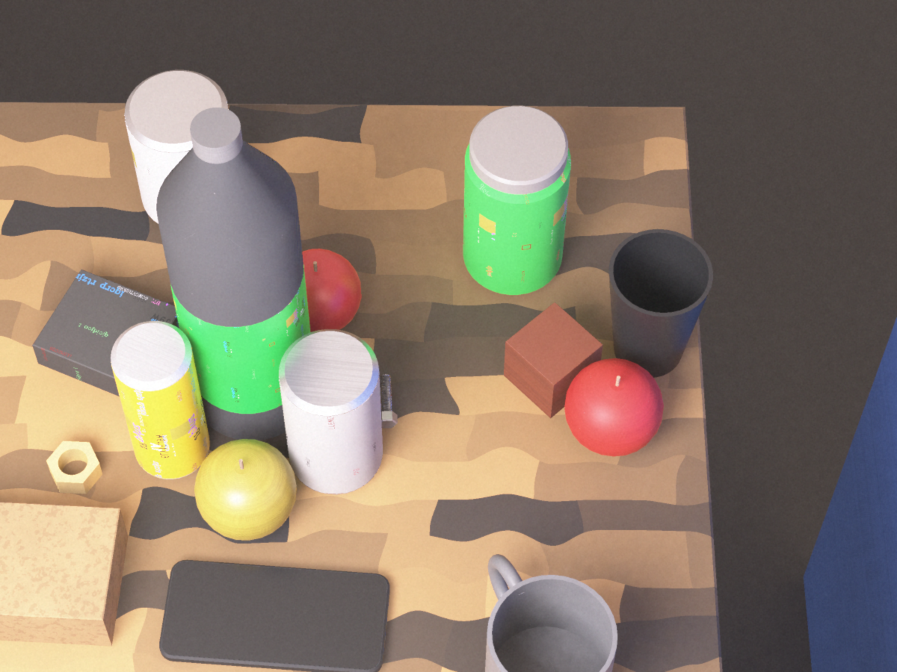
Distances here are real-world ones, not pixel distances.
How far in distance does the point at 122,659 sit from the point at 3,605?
88 millimetres

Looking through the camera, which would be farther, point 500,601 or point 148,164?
point 148,164

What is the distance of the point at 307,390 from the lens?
136.7 centimetres

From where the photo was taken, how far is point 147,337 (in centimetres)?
137.3

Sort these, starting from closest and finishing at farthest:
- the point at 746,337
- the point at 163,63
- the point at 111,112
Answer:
the point at 111,112 → the point at 746,337 → the point at 163,63

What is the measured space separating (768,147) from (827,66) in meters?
0.16

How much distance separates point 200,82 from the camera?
151.2 cm

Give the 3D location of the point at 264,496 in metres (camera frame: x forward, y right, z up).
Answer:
(1.400, -0.123, -0.108)

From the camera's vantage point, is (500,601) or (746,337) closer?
(500,601)

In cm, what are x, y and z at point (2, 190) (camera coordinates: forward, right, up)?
(159.6, -34.0, 11.1)

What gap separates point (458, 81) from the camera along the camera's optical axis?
9.155 ft

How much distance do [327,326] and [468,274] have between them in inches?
4.92

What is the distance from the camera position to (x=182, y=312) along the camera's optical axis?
1.37 m

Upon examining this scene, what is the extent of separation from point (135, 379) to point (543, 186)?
0.31 metres

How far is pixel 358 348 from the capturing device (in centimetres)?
138.4

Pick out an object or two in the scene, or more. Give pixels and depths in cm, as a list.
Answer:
- nut [71, 455]: 146.9 cm
- phone [275, 617]: 140.7 cm

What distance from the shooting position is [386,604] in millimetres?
1413

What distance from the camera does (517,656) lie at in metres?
1.40
